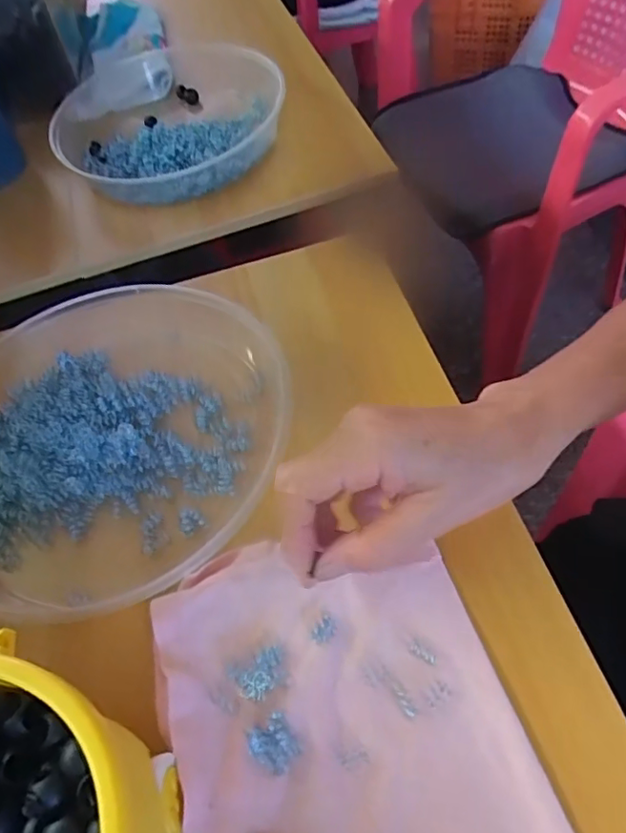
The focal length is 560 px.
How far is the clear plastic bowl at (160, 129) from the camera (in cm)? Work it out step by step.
Opposite edges: (48, 138), (283, 106)
True size ≈ 23.4 cm
Size in pixels = sqrt((283 - 48)^2 + (138 - 106)^2) = 237 px
Distance from the camera = focal length * true size / size in pixels = 560 * 23.4 / 237 = 55.3 cm
